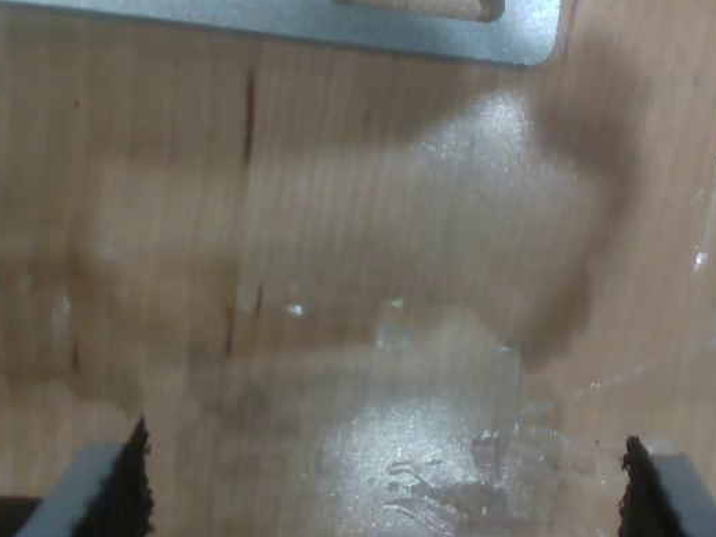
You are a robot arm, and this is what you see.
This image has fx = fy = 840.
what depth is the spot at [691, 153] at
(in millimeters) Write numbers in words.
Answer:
one hundred sixty-one millimetres
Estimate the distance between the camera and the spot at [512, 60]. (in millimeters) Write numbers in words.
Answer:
one hundred fifty-four millimetres
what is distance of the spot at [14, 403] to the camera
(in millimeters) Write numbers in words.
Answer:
one hundred sixty-five millimetres
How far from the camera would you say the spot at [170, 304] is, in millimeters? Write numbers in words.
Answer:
one hundred sixty-two millimetres
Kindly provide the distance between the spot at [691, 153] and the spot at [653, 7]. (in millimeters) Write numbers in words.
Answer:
twenty-nine millimetres
